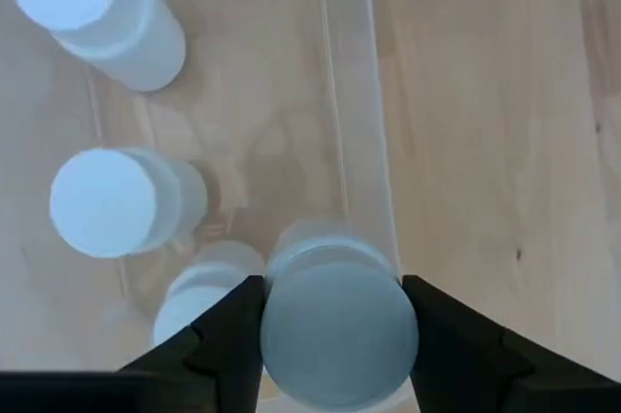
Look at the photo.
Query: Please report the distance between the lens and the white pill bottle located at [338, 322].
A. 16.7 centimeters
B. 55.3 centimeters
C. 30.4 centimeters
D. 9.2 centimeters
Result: D
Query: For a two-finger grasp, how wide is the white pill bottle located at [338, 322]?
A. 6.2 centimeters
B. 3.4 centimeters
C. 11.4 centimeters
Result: B
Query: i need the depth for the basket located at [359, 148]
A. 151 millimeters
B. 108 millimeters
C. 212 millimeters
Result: C
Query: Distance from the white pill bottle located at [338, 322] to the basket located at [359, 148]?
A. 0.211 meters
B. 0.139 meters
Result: B
